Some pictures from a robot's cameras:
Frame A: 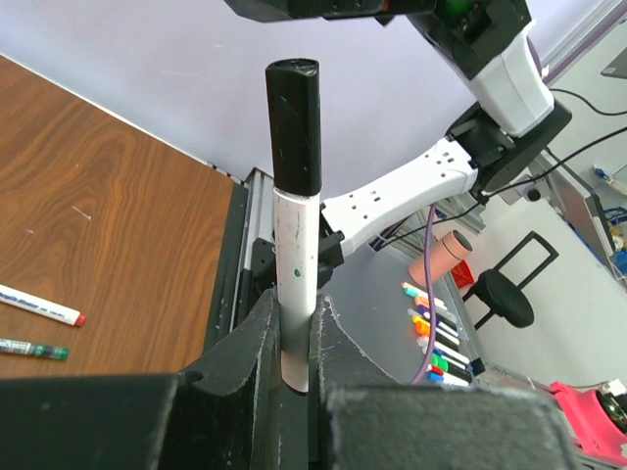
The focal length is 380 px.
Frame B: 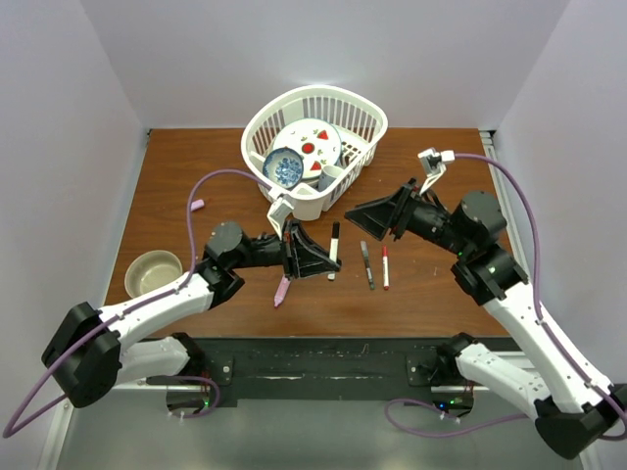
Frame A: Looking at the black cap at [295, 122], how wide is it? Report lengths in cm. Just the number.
1.1
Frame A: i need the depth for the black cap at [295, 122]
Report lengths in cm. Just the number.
8.6
